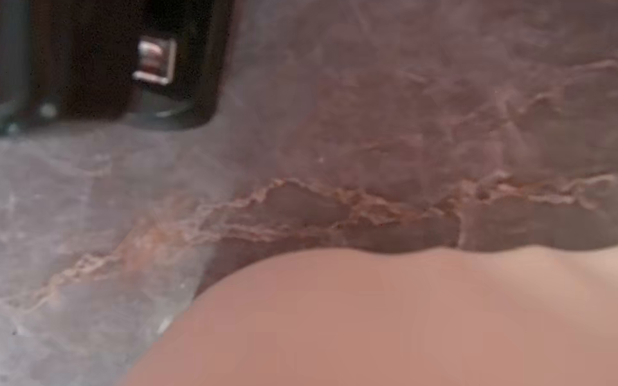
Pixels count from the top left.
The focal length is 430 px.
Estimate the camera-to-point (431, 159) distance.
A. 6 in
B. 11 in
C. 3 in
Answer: C.
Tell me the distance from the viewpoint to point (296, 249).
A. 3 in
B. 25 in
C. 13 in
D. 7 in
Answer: A.
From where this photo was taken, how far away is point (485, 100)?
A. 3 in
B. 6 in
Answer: A.
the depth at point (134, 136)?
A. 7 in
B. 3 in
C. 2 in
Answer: B.
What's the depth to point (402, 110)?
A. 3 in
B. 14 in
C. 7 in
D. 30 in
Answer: A.
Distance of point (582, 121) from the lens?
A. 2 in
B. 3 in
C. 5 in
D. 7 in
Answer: B.
